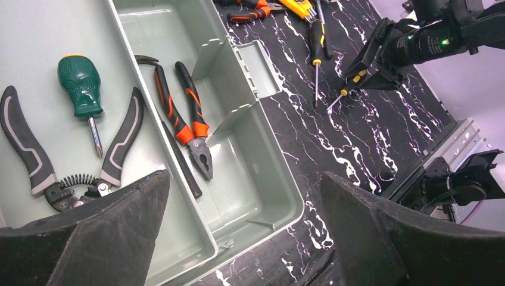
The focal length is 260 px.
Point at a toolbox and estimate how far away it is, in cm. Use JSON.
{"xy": [216, 224], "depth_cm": 38.9}
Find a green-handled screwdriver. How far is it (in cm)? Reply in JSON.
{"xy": [78, 72], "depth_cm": 23.6}
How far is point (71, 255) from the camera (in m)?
0.067
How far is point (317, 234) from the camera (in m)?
0.450
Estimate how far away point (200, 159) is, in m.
0.396
